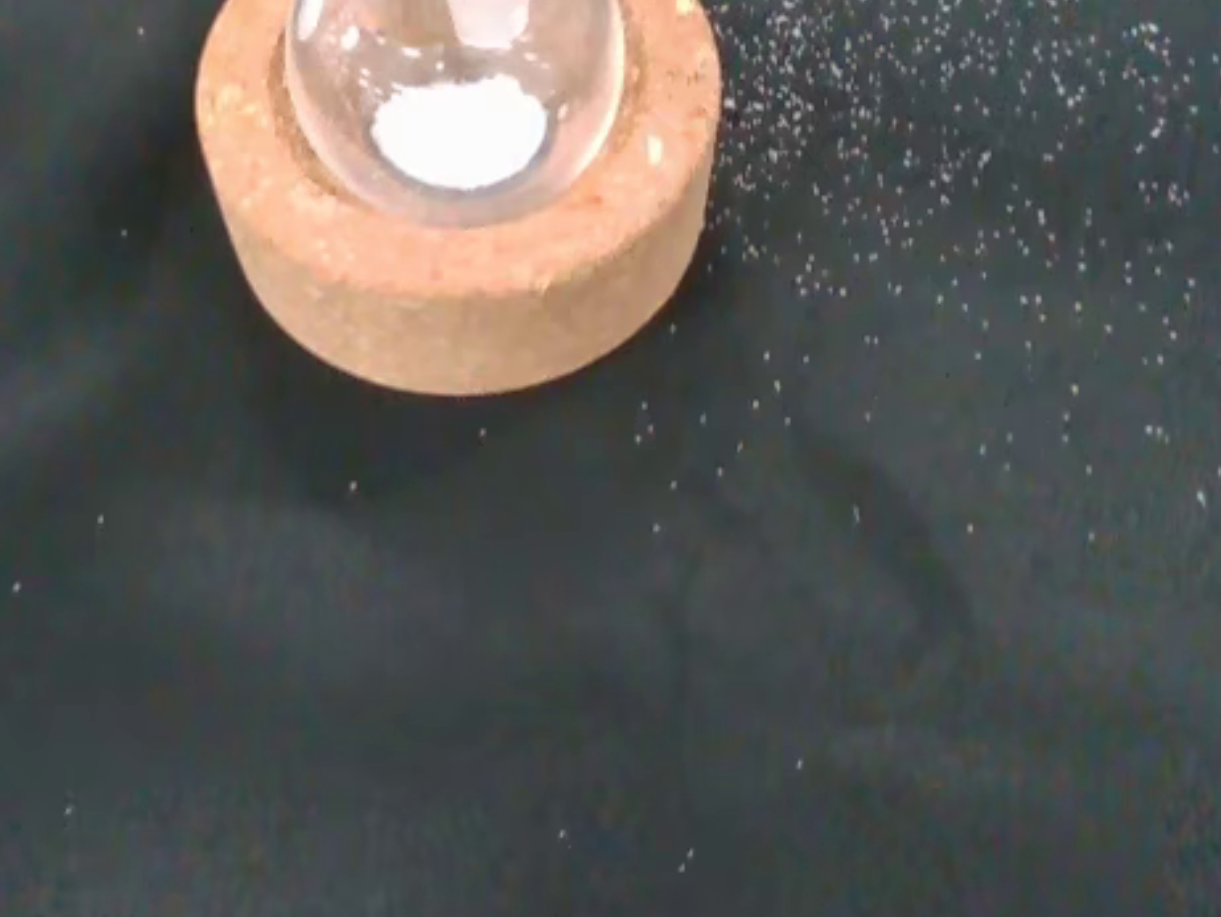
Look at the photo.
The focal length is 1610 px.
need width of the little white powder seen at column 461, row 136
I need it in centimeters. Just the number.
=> 1.5
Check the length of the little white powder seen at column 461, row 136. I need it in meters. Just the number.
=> 0.025
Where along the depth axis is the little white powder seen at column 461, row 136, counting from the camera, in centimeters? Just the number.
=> 22.9
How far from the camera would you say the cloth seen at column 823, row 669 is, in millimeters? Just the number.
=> 227
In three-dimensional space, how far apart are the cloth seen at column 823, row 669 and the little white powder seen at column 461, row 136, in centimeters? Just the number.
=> 9.1
